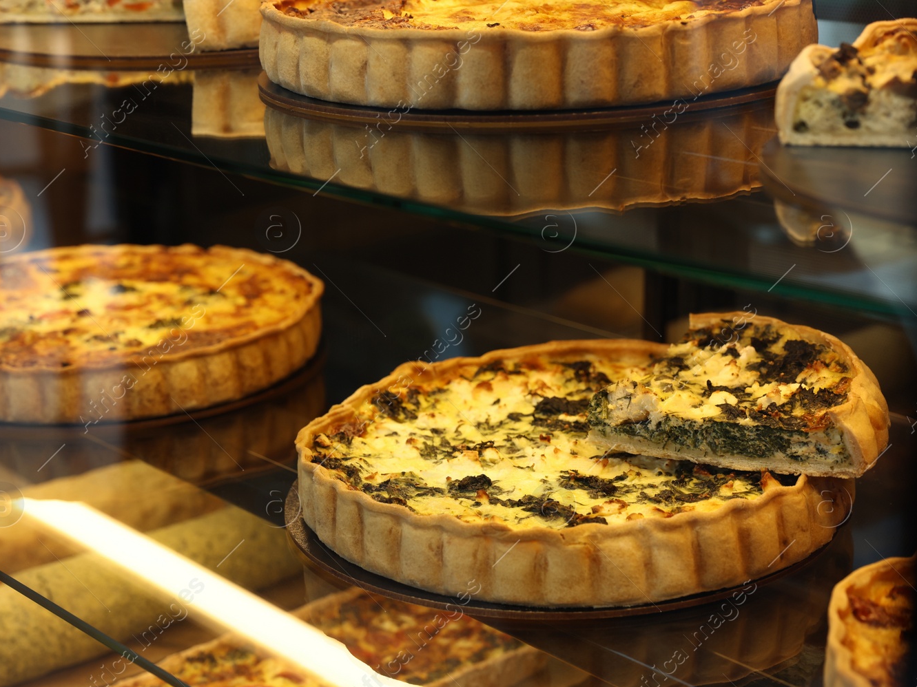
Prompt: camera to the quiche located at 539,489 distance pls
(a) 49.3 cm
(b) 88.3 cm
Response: b

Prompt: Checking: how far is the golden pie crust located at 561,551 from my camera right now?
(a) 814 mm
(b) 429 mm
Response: a

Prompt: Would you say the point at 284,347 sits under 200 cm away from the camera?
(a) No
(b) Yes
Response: b

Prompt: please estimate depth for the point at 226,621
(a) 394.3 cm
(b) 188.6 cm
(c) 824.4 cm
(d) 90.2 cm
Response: d

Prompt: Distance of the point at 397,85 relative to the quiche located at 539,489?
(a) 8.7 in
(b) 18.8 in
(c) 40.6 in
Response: a

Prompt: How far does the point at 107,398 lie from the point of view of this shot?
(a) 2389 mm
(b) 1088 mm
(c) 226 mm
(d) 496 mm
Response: b

